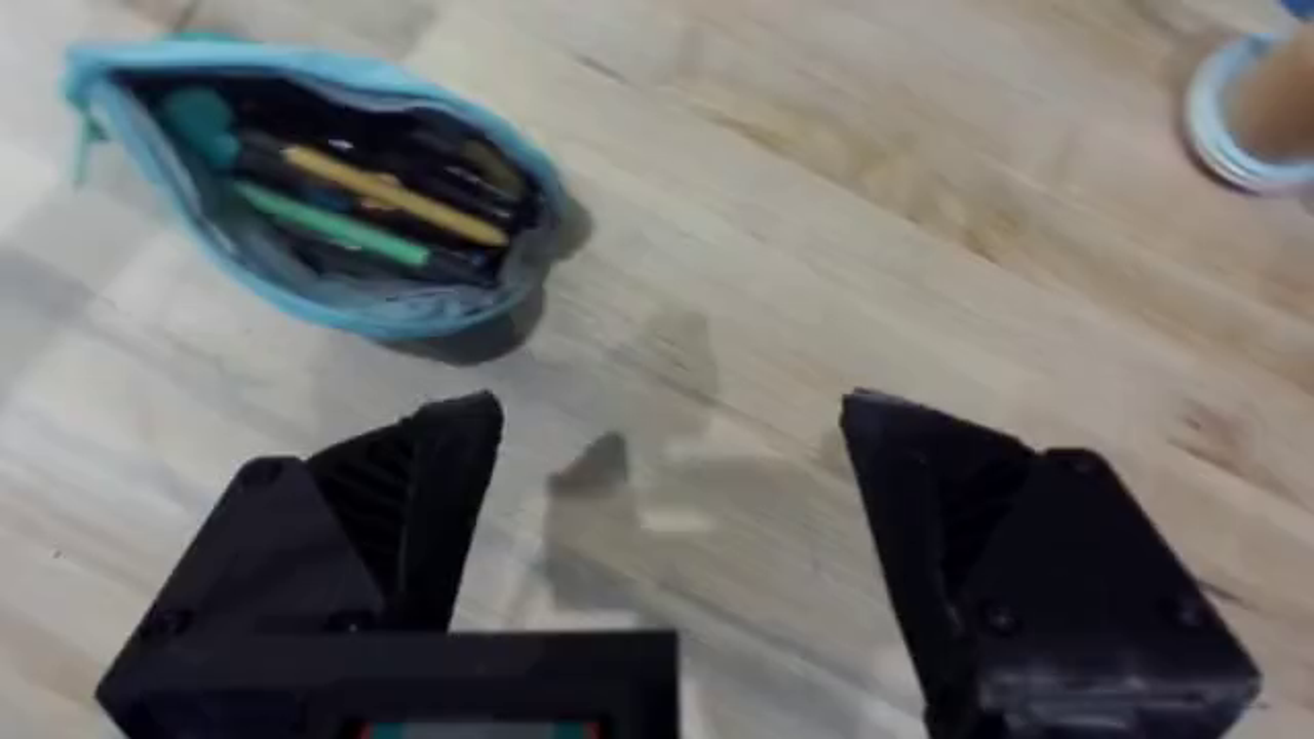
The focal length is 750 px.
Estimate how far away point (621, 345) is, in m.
0.385
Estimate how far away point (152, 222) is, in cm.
39.1
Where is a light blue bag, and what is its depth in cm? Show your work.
Pixel: (384, 308)
Endpoints: (272, 300), (338, 54)
Apparent span = √((338 − 272)² + (300 − 54)²) = 255 px
True span ≈ 10.7 cm
Depth = focal length × true span / apparent span = 750 × 10.7 / 255 = 31.5 cm
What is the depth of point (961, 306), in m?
0.389
